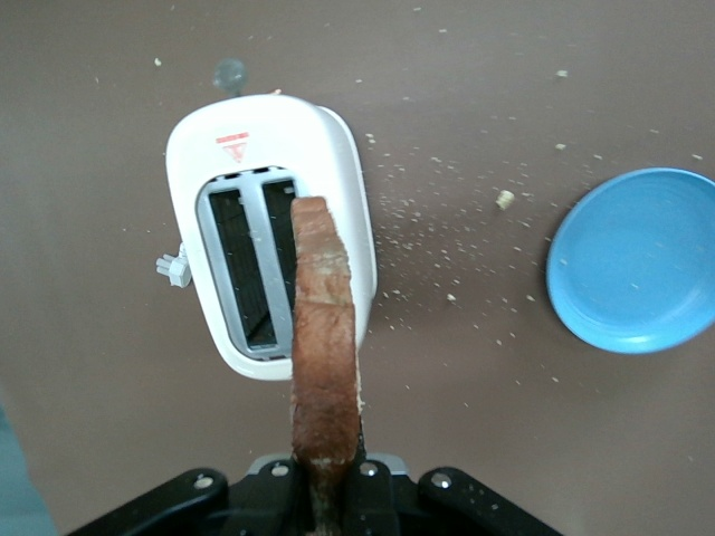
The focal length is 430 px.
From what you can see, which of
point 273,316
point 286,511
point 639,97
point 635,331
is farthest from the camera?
point 635,331

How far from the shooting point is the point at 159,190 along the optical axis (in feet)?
1.57

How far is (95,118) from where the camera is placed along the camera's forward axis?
0.46 m

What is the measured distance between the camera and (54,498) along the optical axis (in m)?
0.61

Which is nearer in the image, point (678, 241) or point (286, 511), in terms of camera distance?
point (286, 511)

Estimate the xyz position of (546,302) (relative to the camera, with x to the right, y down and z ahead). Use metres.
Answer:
(0.208, 0.033, 0.483)

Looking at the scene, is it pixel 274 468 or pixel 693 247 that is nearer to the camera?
pixel 274 468

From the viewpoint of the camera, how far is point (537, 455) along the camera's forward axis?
0.54 metres

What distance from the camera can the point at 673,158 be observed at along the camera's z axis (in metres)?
0.43

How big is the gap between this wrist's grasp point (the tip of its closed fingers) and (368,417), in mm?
397

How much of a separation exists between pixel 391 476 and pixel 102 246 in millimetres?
502

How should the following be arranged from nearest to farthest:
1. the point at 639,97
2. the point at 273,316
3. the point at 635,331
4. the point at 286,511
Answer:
the point at 286,511 < the point at 273,316 < the point at 639,97 < the point at 635,331

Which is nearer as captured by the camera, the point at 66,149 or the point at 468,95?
the point at 468,95

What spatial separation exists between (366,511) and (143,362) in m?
0.53

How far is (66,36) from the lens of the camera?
0.44m

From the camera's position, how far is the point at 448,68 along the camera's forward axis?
16.74 inches

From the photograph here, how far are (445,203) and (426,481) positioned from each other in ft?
1.25

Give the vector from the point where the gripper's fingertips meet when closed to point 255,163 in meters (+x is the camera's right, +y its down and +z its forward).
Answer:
(-0.064, -0.139, 0.140)

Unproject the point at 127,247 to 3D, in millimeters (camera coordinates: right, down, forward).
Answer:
(-271, -30, 500)

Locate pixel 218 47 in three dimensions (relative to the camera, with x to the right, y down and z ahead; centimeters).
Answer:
(-14.4, -22.8, 43.4)

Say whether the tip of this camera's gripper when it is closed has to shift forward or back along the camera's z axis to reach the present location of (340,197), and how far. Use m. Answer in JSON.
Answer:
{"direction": "forward", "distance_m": 0.152}

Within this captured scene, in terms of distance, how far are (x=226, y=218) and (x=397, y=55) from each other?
0.796ft

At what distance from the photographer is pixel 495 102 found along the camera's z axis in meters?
0.43

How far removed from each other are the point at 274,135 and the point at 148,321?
338 mm

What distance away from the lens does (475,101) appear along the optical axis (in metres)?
0.43

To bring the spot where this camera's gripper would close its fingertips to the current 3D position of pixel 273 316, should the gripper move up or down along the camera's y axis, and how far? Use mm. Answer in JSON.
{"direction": "up", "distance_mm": 29}

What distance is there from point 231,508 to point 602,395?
0.53 meters
